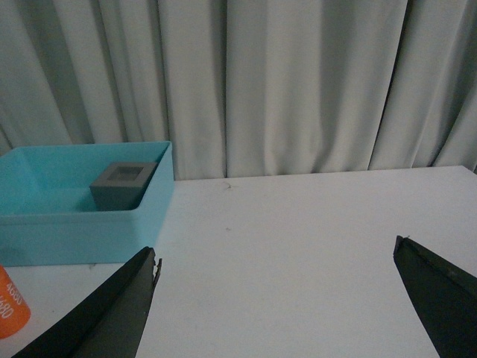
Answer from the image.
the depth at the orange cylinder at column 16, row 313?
I'd estimate 35.0 centimeters.

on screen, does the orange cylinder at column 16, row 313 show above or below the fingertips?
In the picture, the orange cylinder at column 16, row 313 is below the fingertips.

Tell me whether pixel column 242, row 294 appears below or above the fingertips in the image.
Pixel column 242, row 294 appears below the fingertips in the image.

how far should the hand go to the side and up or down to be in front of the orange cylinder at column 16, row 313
Move 27.3 centimeters left and 24.0 centimeters down to align with the orange cylinder at column 16, row 313.

